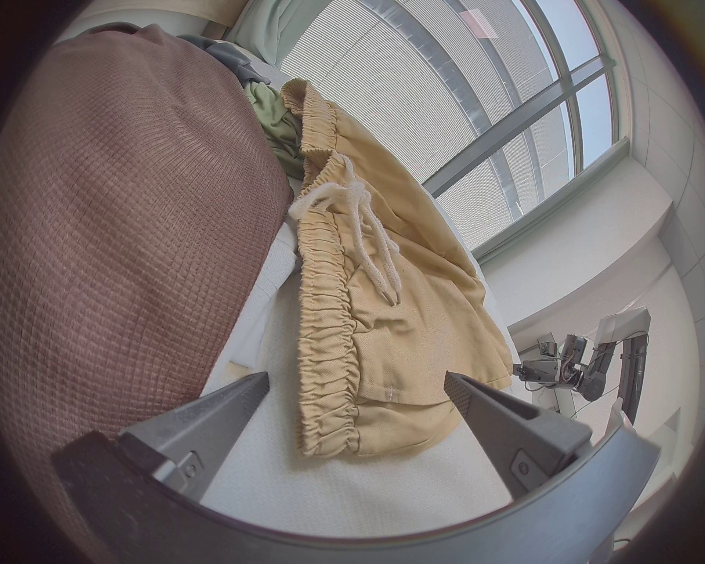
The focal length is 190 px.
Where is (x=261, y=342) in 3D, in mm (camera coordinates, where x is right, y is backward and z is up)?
(-38, -73, -25)

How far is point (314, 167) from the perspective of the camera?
0.415 ft

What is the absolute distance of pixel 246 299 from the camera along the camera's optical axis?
6.3 cm

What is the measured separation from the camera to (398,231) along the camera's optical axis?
0.192 m

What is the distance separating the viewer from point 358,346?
8.9 centimetres

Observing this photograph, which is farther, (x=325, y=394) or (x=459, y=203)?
(x=459, y=203)

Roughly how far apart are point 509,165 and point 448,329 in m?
1.729

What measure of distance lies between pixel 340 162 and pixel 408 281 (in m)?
0.113

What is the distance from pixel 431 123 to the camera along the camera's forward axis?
0.943 meters

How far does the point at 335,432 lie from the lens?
0.063m

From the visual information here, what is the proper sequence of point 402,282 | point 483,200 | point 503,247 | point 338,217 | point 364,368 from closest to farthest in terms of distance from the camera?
point 364,368 → point 338,217 → point 402,282 → point 483,200 → point 503,247

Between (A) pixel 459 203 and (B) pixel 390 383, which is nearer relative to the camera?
(B) pixel 390 383

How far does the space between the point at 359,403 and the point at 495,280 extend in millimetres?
2180

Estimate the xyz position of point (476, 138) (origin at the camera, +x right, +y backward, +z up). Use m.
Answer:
(0.897, -1.013, 1.045)

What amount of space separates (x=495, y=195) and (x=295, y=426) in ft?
6.306

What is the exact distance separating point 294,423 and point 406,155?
148.2 centimetres

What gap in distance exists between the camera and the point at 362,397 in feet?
0.257

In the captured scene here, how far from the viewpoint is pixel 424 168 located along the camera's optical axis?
1230mm

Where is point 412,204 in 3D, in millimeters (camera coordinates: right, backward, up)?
(59, -176, 77)

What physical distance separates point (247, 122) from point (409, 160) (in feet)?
4.580

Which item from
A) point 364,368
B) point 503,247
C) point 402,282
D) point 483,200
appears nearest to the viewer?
point 364,368

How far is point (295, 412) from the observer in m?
0.067

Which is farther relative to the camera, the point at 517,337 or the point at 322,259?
the point at 517,337
